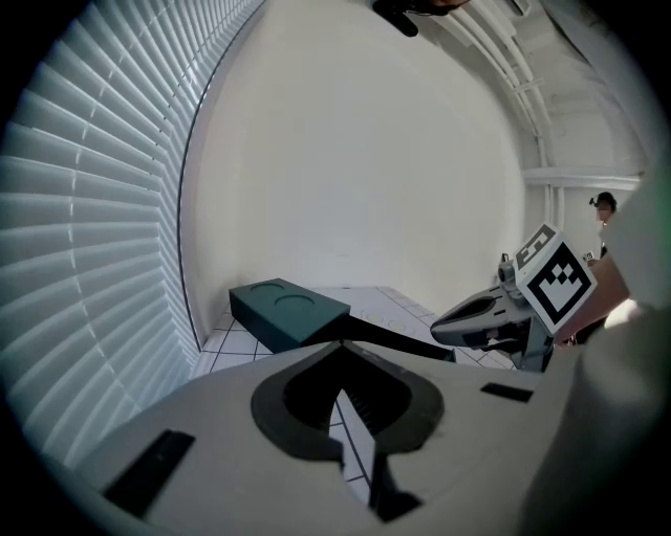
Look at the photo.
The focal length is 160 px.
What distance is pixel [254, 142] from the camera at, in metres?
It's about 0.402 m away.
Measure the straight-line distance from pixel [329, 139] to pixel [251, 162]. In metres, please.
approx 0.279 m
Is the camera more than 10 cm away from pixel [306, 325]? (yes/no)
Yes.
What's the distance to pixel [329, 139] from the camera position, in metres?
Pixel [329, 139] sits about 0.469 m away.
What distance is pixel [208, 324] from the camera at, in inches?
The depth is 10.0 in.
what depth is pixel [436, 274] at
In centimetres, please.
Roughly 76.7 cm.
